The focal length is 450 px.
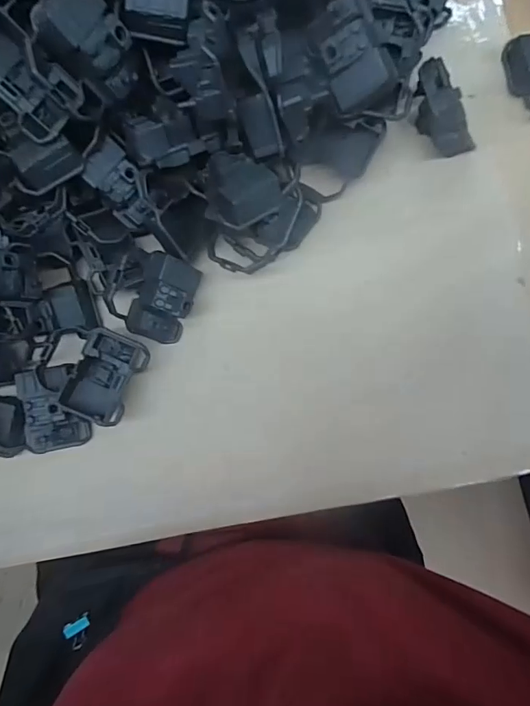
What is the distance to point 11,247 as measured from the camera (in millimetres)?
341

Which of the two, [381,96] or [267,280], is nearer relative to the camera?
[381,96]

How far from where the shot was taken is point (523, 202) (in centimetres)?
38.3

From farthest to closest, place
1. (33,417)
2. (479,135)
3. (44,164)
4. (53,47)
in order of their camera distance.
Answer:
(479,135) > (33,417) > (44,164) > (53,47)

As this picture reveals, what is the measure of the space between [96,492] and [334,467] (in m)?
0.207

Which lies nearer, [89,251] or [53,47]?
[53,47]

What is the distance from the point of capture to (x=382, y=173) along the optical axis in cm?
38.0

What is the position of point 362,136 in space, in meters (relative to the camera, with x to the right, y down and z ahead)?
(0.080, -0.179, 0.373)

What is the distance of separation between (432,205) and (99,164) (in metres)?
0.271

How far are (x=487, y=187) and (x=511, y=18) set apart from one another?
160mm

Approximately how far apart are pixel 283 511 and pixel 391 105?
1.101ft

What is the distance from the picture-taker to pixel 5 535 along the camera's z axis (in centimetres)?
38.4

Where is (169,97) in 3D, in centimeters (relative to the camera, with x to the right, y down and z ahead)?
(-6.9, -18.3, 32.5)

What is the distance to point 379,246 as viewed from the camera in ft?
1.285

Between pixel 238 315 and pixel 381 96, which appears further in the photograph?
pixel 238 315

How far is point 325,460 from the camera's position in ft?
1.316

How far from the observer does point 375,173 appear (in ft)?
1.247

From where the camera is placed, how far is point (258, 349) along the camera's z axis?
40.1 cm

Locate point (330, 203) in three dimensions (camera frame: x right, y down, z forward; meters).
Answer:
(0.056, -0.128, 0.386)

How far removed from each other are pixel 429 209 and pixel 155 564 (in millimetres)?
386

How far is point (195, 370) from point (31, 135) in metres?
0.206

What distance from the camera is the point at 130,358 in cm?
35.9

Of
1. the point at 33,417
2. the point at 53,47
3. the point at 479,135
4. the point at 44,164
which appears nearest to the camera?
the point at 53,47
